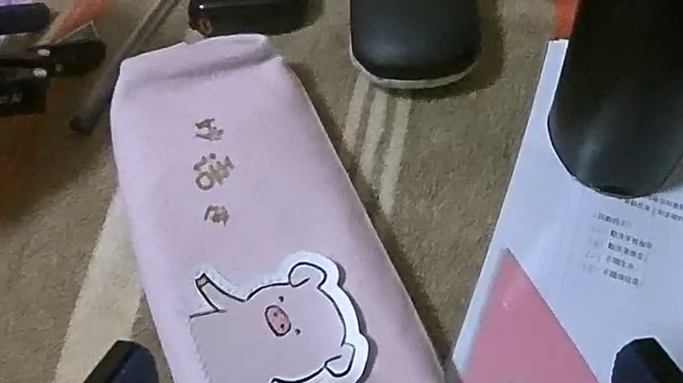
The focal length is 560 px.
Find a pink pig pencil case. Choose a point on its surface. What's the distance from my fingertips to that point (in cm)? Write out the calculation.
Where the fingertips would meet: at (393, 334), depth ~ 12.9 cm
Pink pig pencil case: at (295, 343), depth ~ 17.5 cm
Ahead = object depth - fingertip depth = 17.5 - 12.9 = 4.6 cm
Right of the fingertips ~ -3.1 cm
Down from the fingertips ~ 1.7 cm
Distance = sqrt(ahead**2 + right**2 + down**2) = sqrt(4.6**2 + (-3.1)**2 + 1.7**2) = 5.8 cm
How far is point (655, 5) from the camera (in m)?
0.142
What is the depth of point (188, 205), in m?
0.196
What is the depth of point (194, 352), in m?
0.168
